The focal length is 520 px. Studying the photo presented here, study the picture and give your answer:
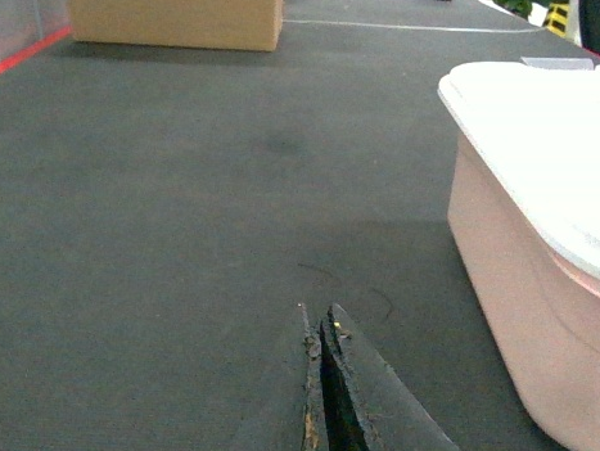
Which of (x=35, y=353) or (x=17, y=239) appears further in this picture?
(x=17, y=239)

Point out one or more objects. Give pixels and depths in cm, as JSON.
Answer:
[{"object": "box", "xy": [544, 301], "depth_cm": 30.6}]

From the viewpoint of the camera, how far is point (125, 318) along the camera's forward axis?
16.00 inches

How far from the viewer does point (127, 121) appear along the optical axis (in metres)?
0.75

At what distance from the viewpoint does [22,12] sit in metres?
1.07

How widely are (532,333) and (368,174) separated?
349 millimetres

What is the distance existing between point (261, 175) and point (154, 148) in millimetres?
161

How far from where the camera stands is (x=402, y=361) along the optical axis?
1.269 feet

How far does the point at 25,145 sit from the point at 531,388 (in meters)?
0.64

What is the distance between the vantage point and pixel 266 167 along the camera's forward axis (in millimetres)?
650

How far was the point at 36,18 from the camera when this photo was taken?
1128 mm

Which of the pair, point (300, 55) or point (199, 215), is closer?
point (199, 215)

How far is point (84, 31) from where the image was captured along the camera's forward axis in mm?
1091

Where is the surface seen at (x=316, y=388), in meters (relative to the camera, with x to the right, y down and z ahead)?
(0.002, 0.025, 0.080)

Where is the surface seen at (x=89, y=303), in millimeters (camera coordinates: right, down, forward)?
(-172, 64, 416)

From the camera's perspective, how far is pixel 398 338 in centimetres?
40.6

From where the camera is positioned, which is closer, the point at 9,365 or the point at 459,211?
the point at 9,365

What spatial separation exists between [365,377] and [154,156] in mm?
624
